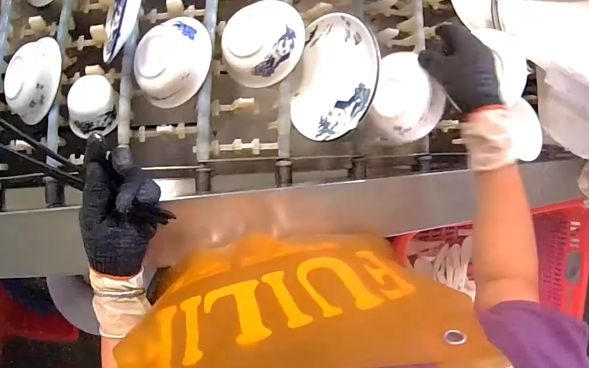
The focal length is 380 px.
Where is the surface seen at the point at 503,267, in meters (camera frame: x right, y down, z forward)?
(0.213, 0.089, 0.342)

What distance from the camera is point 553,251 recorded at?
78.9 centimetres

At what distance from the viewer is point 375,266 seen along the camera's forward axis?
0.279 meters

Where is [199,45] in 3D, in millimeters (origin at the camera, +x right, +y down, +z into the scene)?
(-117, -159, 415)

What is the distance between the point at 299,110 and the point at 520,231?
31.3 centimetres

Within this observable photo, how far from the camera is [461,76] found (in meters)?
0.400

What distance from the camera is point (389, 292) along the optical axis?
251 mm

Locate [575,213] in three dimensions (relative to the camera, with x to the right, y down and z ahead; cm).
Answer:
(66.7, 7.7, 72.9)

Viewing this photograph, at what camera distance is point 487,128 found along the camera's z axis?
1.162ft

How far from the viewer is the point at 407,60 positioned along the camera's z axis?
45.1cm

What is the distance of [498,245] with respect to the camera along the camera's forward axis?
353 mm

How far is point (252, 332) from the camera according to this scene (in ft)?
0.723

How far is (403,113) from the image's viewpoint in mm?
446

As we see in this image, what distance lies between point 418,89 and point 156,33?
1.064 feet

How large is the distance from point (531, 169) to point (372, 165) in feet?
1.112
